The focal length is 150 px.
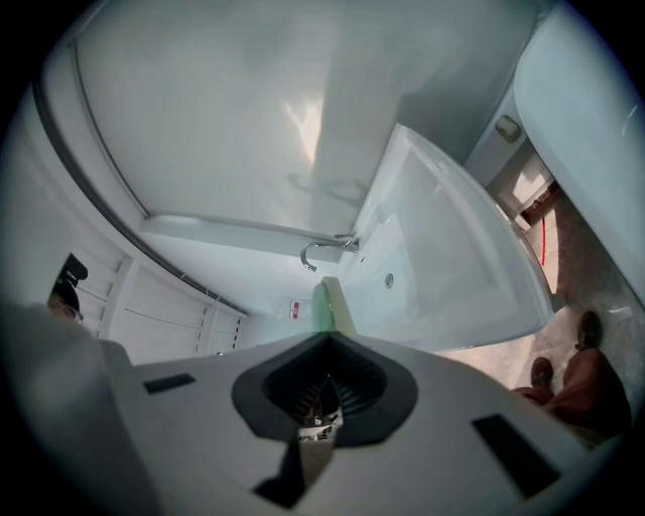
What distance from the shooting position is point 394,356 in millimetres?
68

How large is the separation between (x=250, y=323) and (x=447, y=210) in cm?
425.1

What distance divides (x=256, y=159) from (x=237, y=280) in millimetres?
1267

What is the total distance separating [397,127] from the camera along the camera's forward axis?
316 mm

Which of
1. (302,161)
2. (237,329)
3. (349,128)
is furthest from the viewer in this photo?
(237,329)

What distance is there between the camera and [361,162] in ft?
1.74

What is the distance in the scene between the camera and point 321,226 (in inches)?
34.48

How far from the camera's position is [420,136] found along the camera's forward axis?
0.27 meters

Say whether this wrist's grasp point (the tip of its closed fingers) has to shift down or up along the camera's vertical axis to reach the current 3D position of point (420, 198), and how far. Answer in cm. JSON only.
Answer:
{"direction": "up", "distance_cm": 19.5}

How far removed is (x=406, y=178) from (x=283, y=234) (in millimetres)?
771

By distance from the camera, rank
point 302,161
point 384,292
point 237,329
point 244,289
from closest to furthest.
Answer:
point 302,161 → point 384,292 → point 244,289 → point 237,329

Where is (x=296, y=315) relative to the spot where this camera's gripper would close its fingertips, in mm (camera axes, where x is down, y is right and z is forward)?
(647, -369, 1653)

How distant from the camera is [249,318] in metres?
3.47

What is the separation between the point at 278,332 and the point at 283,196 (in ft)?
11.69

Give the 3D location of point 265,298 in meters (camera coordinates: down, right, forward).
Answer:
(0.551, -0.848, 1.945)

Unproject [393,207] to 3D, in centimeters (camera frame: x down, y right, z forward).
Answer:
(-16.1, 20.6, 44.0)

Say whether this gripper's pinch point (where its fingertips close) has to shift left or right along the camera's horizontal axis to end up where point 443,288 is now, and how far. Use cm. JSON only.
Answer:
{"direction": "right", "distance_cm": 20.5}

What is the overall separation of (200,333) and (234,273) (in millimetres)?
2354

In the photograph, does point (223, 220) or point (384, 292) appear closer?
point (384, 292)

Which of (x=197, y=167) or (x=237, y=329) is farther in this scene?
(x=237, y=329)

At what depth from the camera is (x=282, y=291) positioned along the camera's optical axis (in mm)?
1562

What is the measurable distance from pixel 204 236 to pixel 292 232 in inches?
24.66

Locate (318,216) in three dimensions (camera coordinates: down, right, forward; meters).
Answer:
(-0.231, -0.048, 0.806)

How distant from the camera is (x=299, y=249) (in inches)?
36.76

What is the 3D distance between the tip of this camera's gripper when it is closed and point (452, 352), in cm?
20.4

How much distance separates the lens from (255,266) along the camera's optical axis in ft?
3.57

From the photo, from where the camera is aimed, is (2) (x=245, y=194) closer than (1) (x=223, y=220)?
Yes
